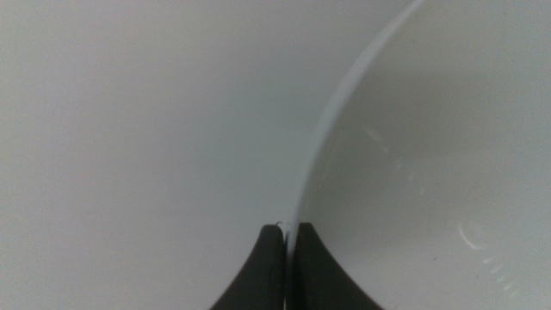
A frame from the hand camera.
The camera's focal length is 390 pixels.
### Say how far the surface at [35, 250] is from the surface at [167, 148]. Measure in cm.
Estimated: 11.1 cm.

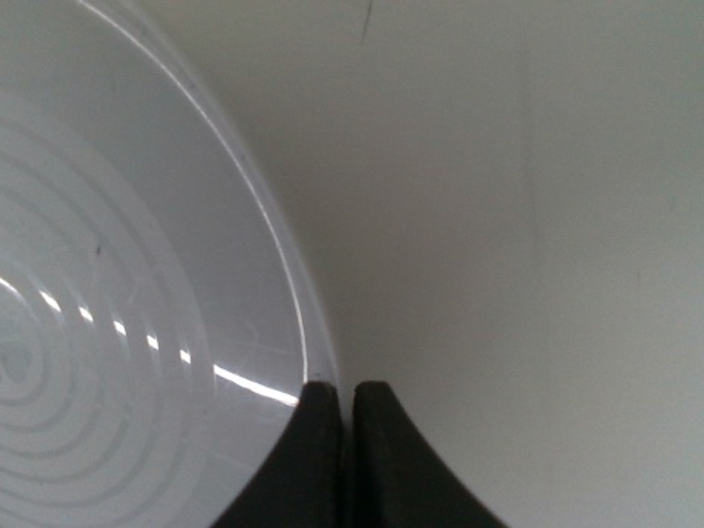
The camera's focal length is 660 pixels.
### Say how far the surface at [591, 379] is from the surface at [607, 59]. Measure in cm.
Estimated: 6.8 cm.

